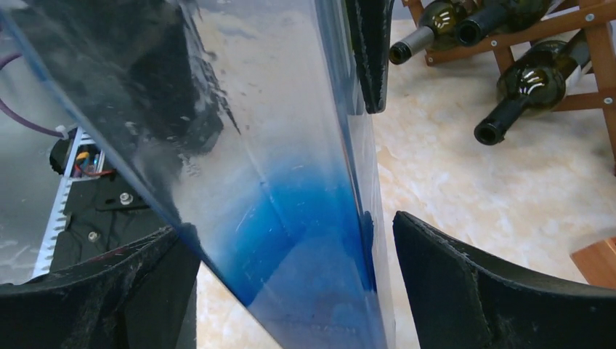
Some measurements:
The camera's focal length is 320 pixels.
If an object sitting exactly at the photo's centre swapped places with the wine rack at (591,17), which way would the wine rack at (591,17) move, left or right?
left
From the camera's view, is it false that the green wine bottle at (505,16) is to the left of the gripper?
yes
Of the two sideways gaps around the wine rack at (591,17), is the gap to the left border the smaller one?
no
